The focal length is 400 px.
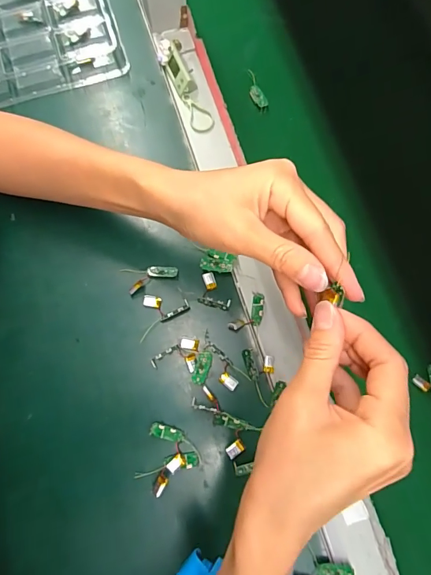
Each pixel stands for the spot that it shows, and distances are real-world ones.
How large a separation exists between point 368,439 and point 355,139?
1.804ft

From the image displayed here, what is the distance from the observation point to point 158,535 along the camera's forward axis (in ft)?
1.04

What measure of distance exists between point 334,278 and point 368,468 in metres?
0.10

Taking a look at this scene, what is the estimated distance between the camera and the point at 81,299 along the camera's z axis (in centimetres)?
36.4

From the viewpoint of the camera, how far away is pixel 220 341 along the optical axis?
35.9 cm

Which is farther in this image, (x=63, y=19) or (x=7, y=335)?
(x=63, y=19)

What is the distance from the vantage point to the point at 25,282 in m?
0.37

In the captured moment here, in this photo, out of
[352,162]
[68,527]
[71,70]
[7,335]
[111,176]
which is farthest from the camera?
[352,162]

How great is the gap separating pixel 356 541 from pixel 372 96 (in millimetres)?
562

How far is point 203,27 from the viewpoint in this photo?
46.2 cm

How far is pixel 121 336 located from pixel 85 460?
0.344 feet

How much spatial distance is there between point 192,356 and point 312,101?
15.11 inches

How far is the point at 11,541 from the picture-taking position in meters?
0.31

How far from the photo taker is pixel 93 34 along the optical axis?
424 mm

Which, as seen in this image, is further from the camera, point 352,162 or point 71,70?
point 352,162

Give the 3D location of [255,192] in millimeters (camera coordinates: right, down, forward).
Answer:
(23, -55, 232)

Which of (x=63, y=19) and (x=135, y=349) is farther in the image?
(x=63, y=19)

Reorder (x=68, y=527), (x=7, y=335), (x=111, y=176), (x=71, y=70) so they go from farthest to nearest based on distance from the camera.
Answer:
(x=71, y=70)
(x=7, y=335)
(x=68, y=527)
(x=111, y=176)

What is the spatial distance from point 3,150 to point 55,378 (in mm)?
190

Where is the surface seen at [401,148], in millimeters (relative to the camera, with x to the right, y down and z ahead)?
(289, -215, 619)

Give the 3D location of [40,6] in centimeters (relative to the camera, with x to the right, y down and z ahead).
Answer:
(-18.6, -29.8, 42.4)

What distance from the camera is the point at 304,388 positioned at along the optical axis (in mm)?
209

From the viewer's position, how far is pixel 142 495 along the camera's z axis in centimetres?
32.5
